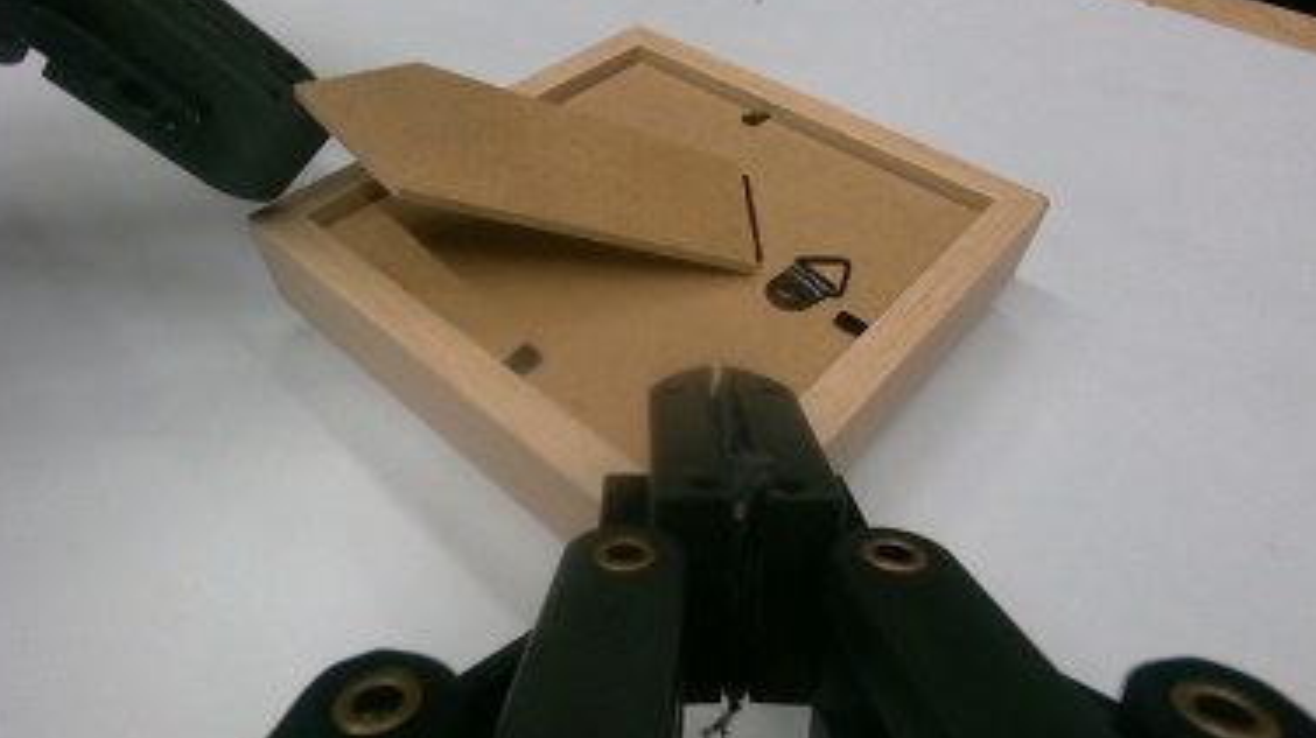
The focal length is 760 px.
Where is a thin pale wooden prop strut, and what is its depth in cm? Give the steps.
Pixel: (474, 148)
Edge pixels: (300, 97), (755, 237)
Size in the image = sqrt((755 - 300)^2 + (237 - 97)^2) = 476 px
Real size: about 8.8 cm
Depth = focal length * real size / size in the image = 760 * 8.8 / 476 = 14.1 cm
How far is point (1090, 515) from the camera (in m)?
0.15
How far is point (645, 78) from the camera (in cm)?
19.9
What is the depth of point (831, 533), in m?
0.07
